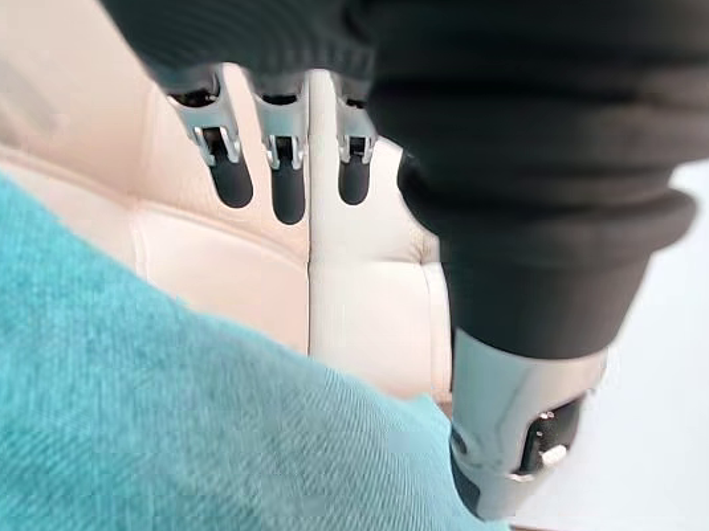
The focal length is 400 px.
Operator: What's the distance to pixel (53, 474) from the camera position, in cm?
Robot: 7.3 cm.
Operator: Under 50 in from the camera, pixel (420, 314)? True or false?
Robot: True.
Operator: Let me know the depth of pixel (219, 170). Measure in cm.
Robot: Roughly 16.6 cm.
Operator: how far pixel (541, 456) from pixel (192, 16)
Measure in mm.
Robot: About 93 mm, straight-line.
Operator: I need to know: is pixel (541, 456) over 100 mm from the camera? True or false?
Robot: False.
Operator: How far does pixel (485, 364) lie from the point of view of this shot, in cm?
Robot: Around 6.2 cm.
